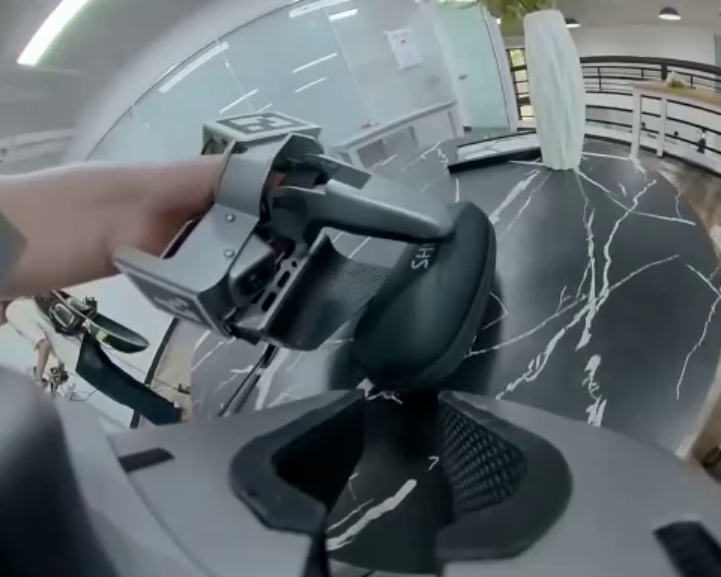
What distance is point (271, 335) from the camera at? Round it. 0.15 m
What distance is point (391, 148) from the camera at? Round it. 2.35 m
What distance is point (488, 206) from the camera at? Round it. 0.23 m
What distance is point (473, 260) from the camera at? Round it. 0.12 m
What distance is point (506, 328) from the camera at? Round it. 0.13 m
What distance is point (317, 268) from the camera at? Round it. 0.17 m
